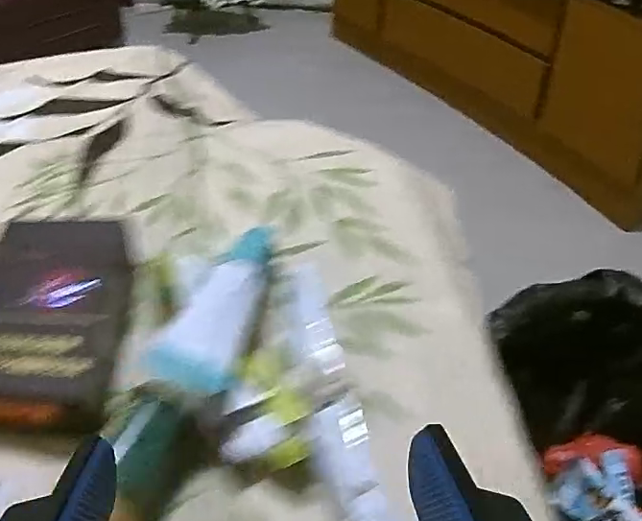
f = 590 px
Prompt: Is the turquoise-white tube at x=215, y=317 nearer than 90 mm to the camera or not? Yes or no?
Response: No

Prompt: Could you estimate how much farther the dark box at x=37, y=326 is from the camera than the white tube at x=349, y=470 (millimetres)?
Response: Subtracting the depth of the white tube at x=349, y=470 from that of the dark box at x=37, y=326 gives 25 mm.

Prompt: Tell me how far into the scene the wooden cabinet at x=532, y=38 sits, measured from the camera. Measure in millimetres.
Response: The distance from the camera to the wooden cabinet at x=532, y=38 is 1379 mm.

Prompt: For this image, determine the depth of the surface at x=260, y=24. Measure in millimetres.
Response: The surface at x=260, y=24 has a depth from the camera of 2258 mm.

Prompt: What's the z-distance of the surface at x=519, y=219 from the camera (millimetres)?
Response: From where the picture was taken, the surface at x=519, y=219 is about 1324 mm away.

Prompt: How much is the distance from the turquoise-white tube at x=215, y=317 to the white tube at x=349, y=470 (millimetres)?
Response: The straight-line distance between the turquoise-white tube at x=215, y=317 and the white tube at x=349, y=470 is 62 mm.

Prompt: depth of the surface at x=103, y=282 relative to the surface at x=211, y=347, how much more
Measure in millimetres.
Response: Compared with the surface at x=211, y=347, the surface at x=103, y=282 is farther from the lens by 27 mm.

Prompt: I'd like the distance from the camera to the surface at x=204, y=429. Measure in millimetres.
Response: The estimated depth of the surface at x=204, y=429 from the camera is 173 mm.

